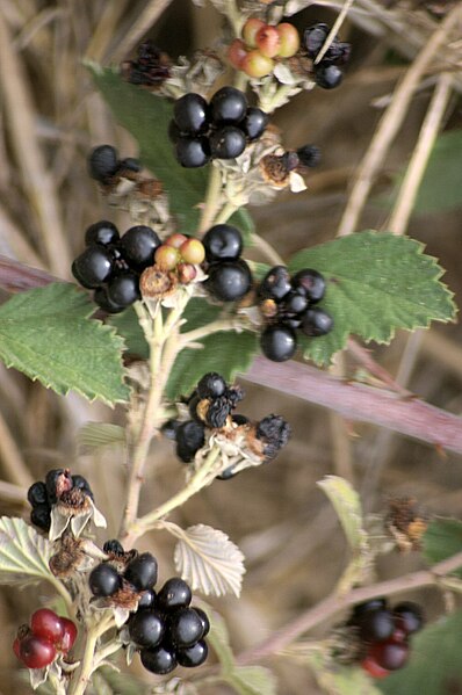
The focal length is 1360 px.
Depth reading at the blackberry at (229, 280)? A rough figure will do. around 15 cm
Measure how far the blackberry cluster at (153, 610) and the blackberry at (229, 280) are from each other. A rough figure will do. around 4 cm
